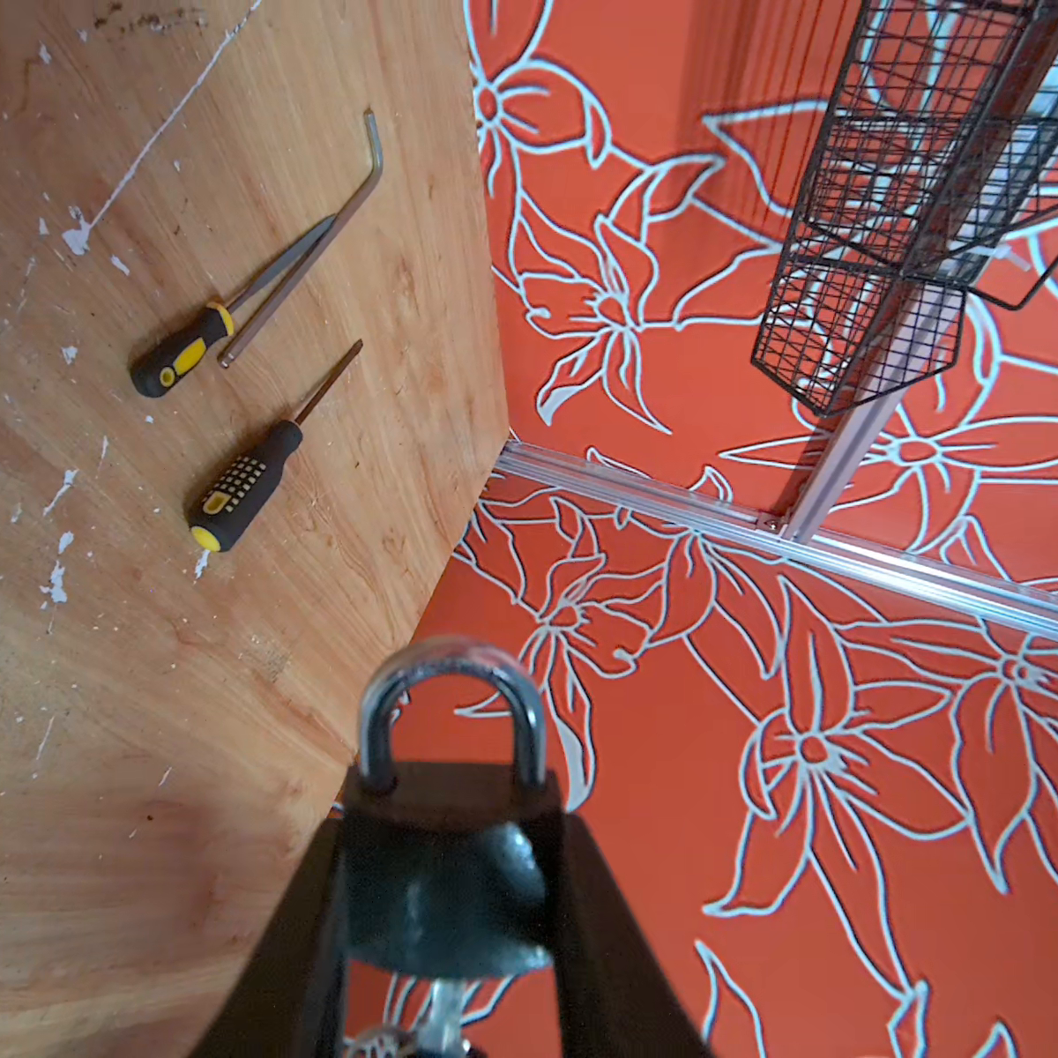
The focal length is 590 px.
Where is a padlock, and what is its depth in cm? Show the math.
Position in the image: (451, 828)
Edge pixels: (344, 808), (562, 808)
Span in the image = 562 − 344 = 218 px
Physical span ≈ 3.1 cm
Depth = focal length × physical span / span in the image = 590 × 3.1 / 218 = 8.4 cm
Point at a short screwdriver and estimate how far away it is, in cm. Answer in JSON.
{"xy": [240, 494], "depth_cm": 33.9}
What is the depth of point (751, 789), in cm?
64.6
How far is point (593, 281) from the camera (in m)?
0.627
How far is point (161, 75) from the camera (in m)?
0.258
